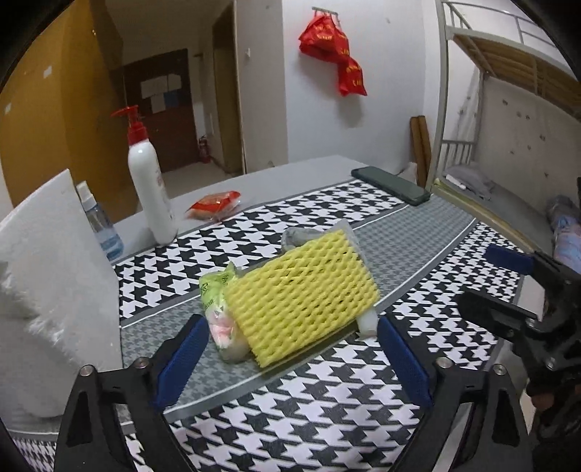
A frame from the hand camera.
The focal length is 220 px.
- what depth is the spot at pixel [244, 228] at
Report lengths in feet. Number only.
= 1.0
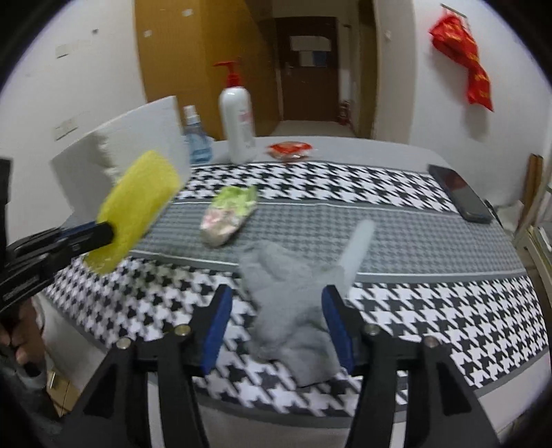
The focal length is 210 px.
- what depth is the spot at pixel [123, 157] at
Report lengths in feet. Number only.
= 0.6
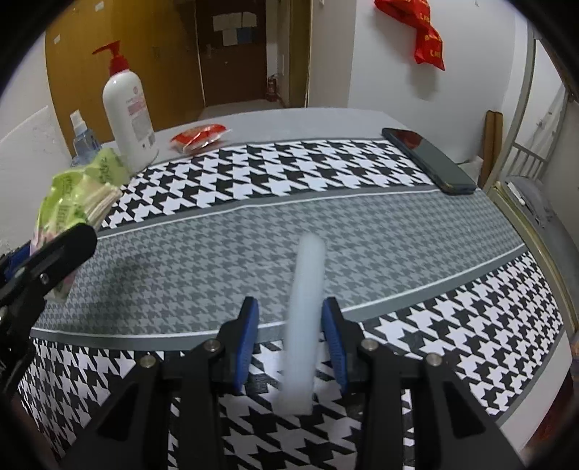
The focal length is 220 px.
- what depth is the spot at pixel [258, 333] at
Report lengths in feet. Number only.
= 0.4
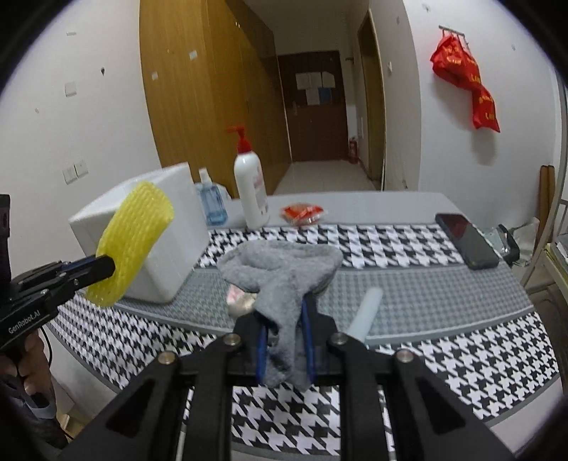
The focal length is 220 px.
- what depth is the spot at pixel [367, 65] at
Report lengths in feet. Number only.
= 5.9
